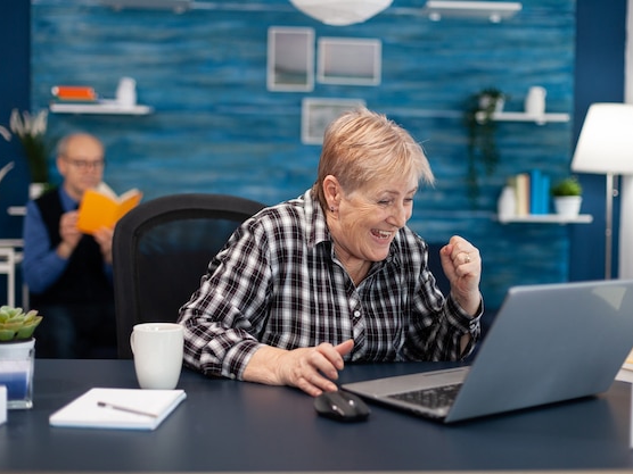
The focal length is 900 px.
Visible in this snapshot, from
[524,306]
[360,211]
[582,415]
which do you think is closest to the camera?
[524,306]

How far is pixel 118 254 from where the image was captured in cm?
196

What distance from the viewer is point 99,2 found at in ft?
16.8

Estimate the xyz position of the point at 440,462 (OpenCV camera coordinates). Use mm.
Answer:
(147, 268, 1065)

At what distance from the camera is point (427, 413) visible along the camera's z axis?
1244 mm

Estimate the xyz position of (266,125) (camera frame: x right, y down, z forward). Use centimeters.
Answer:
(-29, -65, 526)

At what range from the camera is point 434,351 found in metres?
1.92

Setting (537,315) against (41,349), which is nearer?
(537,315)

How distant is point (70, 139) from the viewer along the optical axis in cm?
427

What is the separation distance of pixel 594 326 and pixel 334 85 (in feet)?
13.6

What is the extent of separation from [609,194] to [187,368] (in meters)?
3.80

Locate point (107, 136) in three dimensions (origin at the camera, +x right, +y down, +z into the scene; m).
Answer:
(-1.20, -0.58, 5.20)

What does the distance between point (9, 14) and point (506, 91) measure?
2.90 meters

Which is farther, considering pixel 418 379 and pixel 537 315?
pixel 418 379

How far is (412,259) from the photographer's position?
77.6 inches

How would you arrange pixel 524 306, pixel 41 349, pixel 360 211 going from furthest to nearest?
pixel 41 349
pixel 360 211
pixel 524 306

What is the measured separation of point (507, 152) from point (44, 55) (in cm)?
273

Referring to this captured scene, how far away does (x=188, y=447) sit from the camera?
3.65ft

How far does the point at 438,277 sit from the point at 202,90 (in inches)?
77.8

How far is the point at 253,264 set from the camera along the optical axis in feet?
5.90

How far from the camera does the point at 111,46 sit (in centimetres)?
517

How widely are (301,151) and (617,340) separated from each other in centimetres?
403

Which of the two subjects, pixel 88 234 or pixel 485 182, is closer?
pixel 88 234
